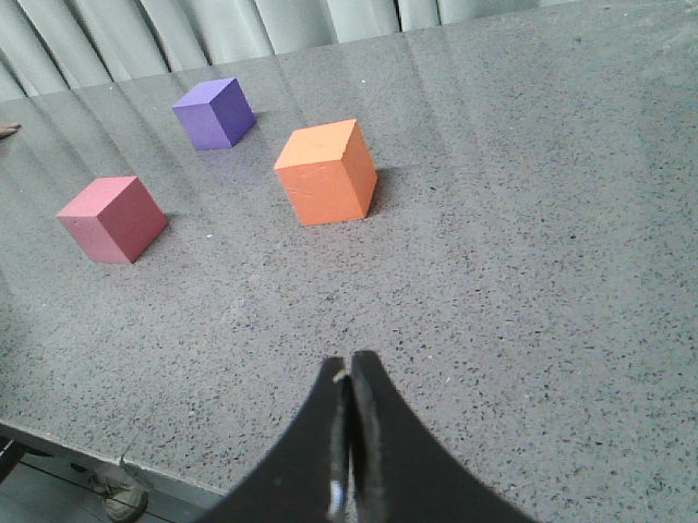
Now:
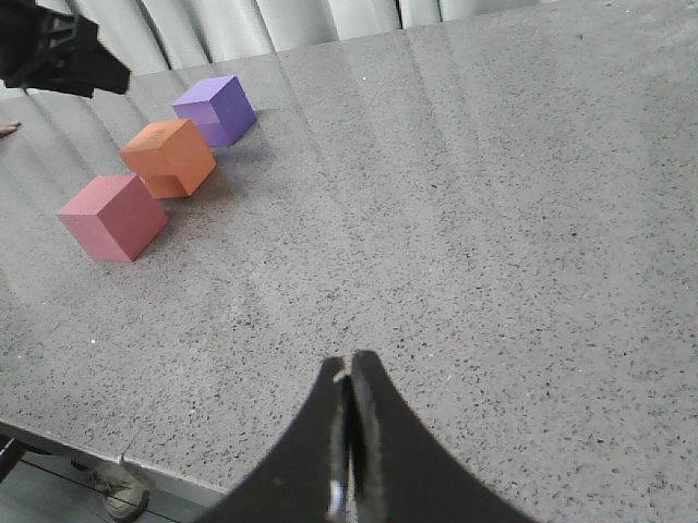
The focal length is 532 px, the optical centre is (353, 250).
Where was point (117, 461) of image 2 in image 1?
[116, 463]
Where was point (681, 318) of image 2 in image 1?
[679, 321]
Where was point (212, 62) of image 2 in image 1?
[212, 65]
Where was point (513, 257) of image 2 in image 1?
[511, 260]
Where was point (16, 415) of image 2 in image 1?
[16, 417]
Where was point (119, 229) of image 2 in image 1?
[119, 231]
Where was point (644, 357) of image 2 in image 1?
[642, 360]
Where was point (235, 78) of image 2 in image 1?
[234, 81]
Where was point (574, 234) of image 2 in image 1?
[572, 237]
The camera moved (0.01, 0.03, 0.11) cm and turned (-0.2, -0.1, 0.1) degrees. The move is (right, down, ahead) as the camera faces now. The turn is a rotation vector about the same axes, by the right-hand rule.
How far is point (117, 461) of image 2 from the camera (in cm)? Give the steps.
Same point in image 1: (116, 463)
Lens distortion: small
Corrected for the turn = (116, 463) rotated by (0.2, 0.1, -0.1) degrees = (118, 461)
Shift in x = 118 - 117 = 1 px, too small to triangulate
Depth: about 33.3 cm
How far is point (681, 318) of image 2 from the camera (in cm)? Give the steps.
Same point in image 1: (679, 321)
Lens distortion: small
Corrected for the turn = (679, 321) rotated by (0.2, 0.1, -0.1) degrees = (680, 319)
Shift in x = 680 - 681 = -1 px, too small to triangulate
Depth: about 26.9 cm
